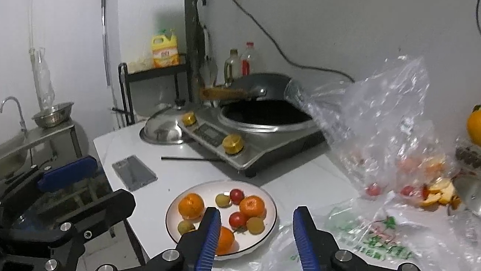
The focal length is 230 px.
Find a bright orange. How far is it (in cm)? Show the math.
Pixel: (191, 207)
Edges: (181, 215), (202, 198)
Size in pixels = √((202 − 181)² + (215 − 198)²) = 27 px
Physical size ≈ 4.3 cm
Depth = focal length × physical size ÷ size in pixels = 230 × 4.3 ÷ 27 = 36.6 cm
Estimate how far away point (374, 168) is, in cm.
39.8
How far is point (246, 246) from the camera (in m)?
0.31
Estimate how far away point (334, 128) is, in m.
0.51
